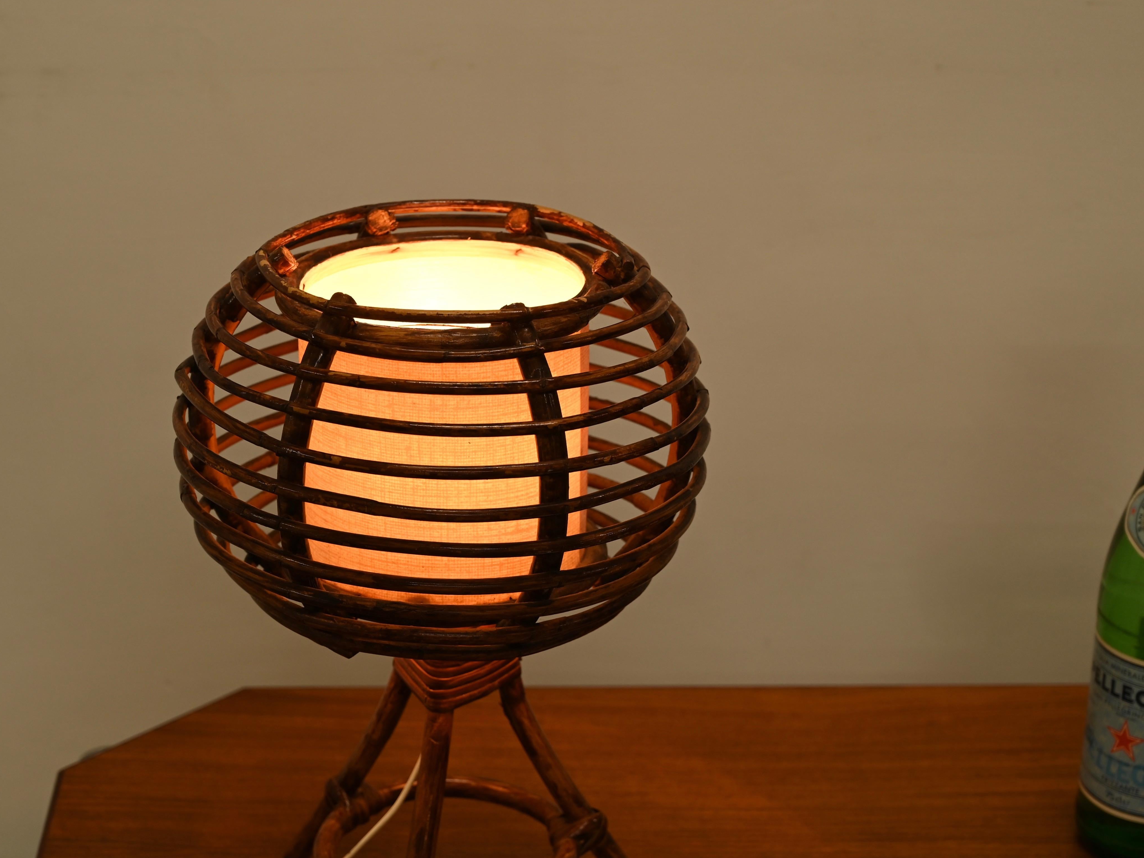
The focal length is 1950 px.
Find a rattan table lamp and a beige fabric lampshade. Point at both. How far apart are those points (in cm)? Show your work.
Rattan table lamp: at (441, 488), depth ~ 88.7 cm
Beige fabric lampshade: at (439, 292), depth ~ 97.5 cm
Gap across the image ~ 10.1 cm
Depth gap = 97.5 - 88.7 = 8.8 cm
Straight-line distance = sqrt(gap across the image**2 + depth gap**2) = sqrt(10.1**2 + 8.8**2) = 13.4 cm
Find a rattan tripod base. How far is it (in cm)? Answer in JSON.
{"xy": [428, 810], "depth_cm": 97.2}
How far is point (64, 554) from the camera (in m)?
1.365
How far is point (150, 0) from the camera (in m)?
1.212
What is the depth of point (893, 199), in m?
1.277
